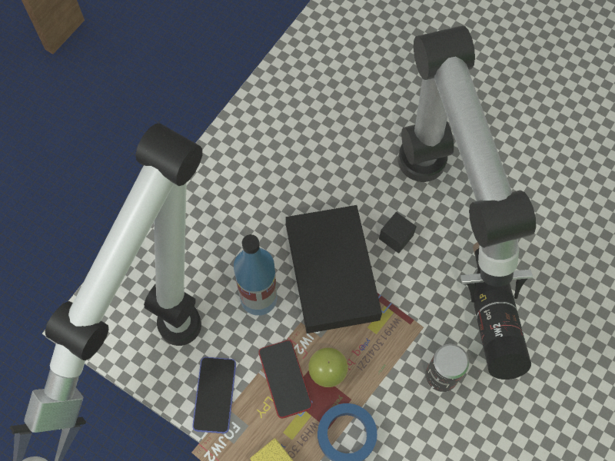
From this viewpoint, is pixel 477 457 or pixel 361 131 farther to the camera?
pixel 361 131

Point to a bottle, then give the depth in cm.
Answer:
(500,329), 150.0 cm

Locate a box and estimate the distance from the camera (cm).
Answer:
[333,269], 169.4 cm

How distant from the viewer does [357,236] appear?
5.654 feet

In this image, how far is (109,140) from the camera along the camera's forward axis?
2.868 meters

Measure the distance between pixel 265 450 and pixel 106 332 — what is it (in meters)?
0.423

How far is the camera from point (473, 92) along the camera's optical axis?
57.94 inches

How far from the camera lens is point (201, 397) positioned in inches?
64.23

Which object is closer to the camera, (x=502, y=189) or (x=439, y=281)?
(x=502, y=189)

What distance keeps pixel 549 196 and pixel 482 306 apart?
0.392 m

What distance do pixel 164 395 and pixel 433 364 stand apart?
0.528m

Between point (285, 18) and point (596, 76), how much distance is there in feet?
4.669

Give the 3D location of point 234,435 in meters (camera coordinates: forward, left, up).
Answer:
(1.612, 0.141, -0.395)

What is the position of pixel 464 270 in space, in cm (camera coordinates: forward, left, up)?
(174.7, -32.8, -8.4)

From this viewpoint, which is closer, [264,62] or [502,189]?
[502,189]

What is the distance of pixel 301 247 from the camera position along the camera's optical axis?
1.713m

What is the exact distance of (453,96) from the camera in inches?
57.81

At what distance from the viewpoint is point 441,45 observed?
1.476 m

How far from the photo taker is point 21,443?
4.358 feet
